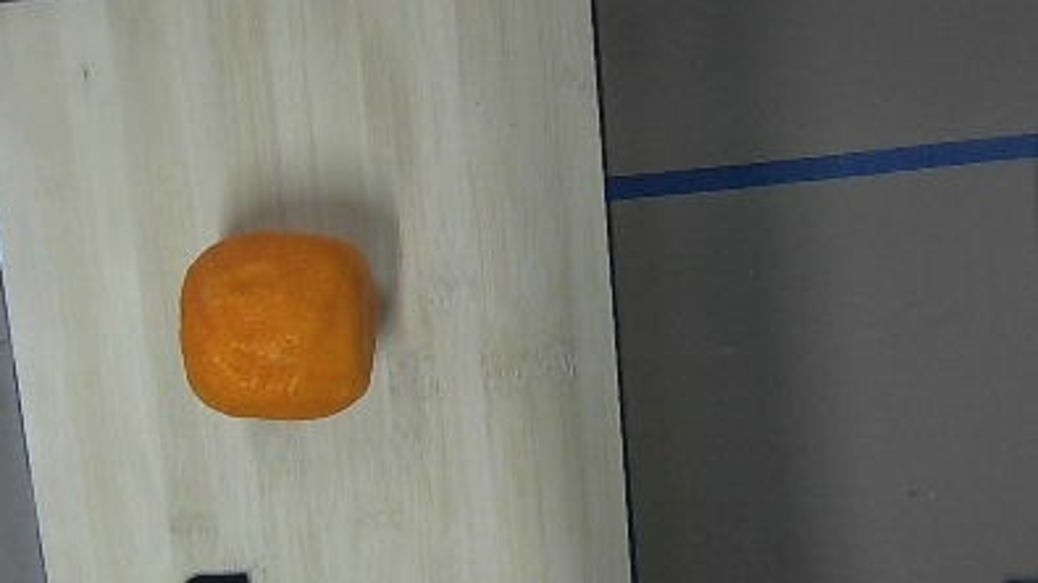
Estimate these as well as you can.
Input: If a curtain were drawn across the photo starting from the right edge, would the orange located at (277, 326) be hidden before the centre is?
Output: No
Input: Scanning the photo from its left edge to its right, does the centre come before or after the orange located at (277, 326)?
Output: After
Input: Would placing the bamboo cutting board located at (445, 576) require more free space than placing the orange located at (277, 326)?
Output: Yes
